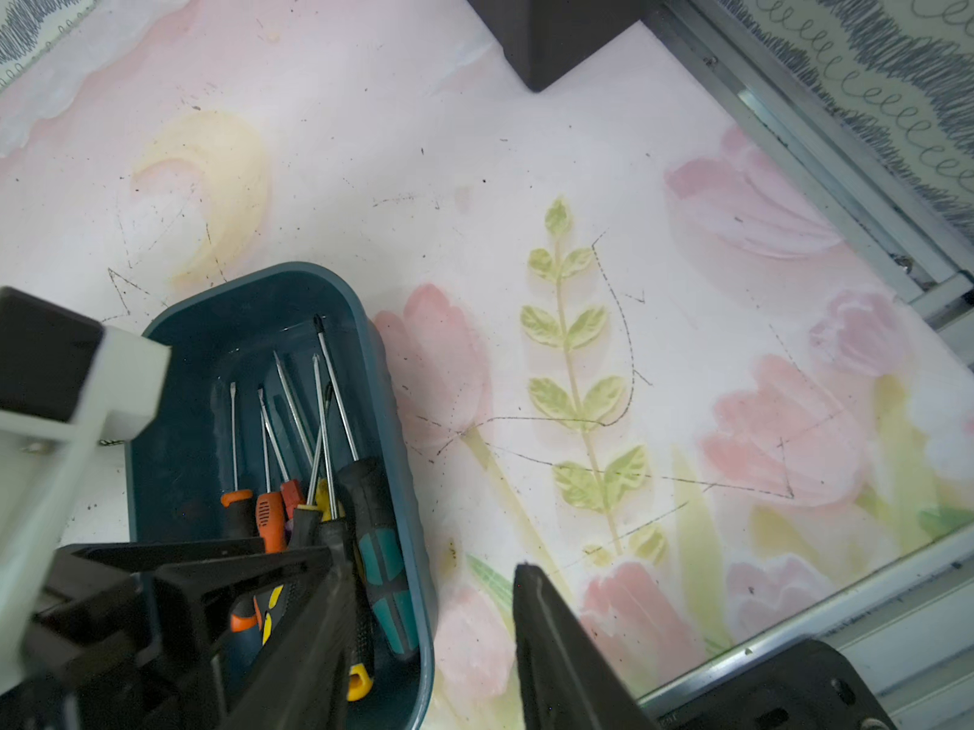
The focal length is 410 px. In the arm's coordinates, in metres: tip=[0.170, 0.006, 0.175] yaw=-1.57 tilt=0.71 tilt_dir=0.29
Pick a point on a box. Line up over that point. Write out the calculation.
Box: pixel (256, 278)
Where the gripper would land: (496, 504)
Gap right in the picture ≈ -0.135 m
Gap up in the picture ≈ 0.124 m
Picture right, in the arm's axes = (cos(yaw), sin(yaw)) = (cos(-1.57), sin(-1.57)) = (0.001, -1.000)
Picture up, in the arm's axes = (-sin(yaw), cos(yaw)) = (1.000, 0.001)
Move = gap right × picture right + gap up × picture up = -0.135 × (0.001, -1.000) + 0.124 × (1.000, 0.001) = (0.124, 0.135) m
Target = tip + move = (0.170, 0.006) + (0.124, 0.135) = (0.294, 0.141) m
Distance to move = √(0.124² + 0.135²) = 0.183 m
Lined up before moving (within 0.02 m)? 0.183 ≥ 0.02, so no
